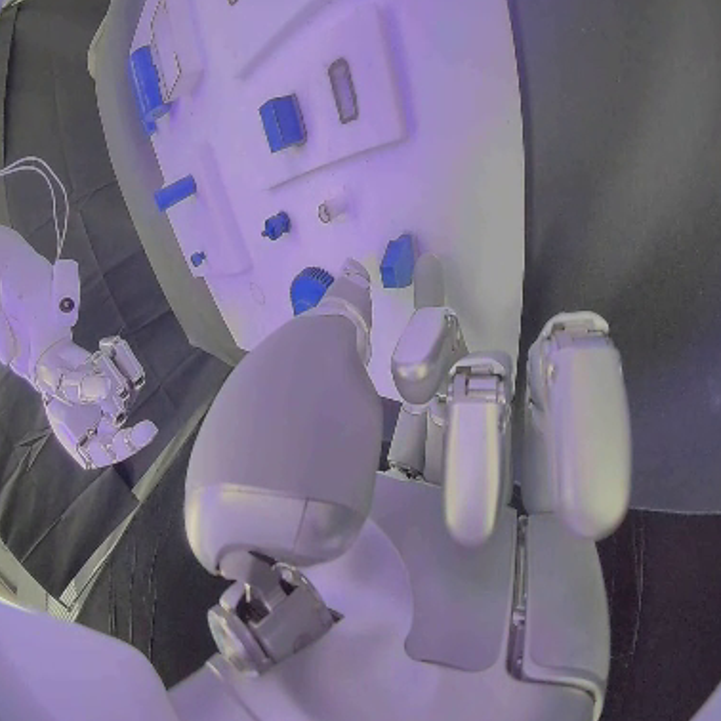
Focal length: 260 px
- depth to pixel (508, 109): 2.8 inches.
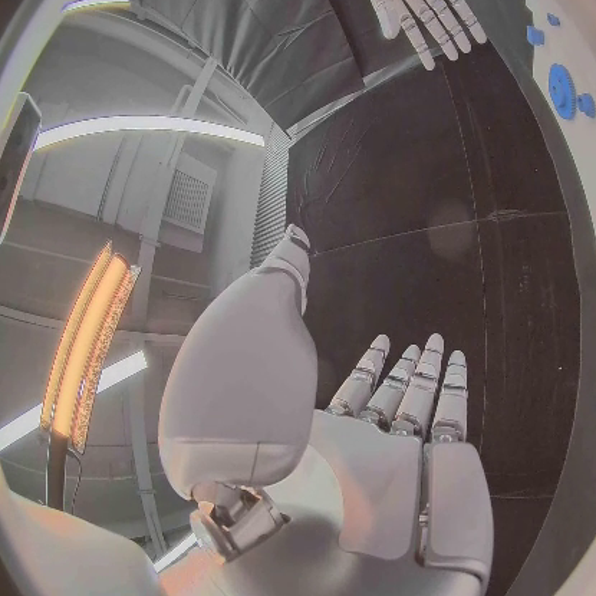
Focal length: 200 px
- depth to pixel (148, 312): 62.2 inches.
